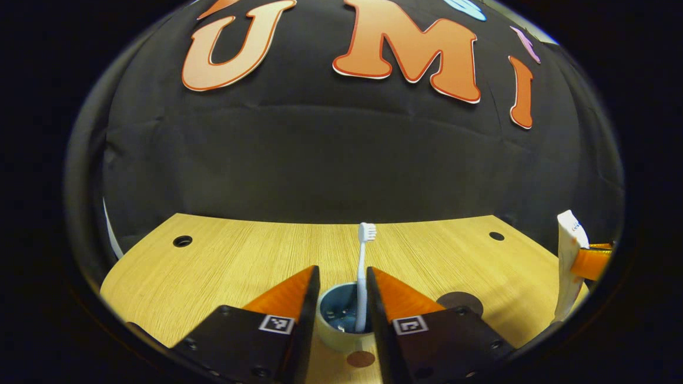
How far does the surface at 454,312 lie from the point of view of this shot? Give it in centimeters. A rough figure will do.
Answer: 6 cm
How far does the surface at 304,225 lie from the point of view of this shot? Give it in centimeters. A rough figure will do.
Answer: 46 cm
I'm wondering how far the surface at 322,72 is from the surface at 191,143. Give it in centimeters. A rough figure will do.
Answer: 37 cm
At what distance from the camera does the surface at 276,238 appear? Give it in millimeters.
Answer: 393 mm
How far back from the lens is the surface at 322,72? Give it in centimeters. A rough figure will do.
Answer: 32 cm
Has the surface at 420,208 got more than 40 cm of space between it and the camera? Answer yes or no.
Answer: yes
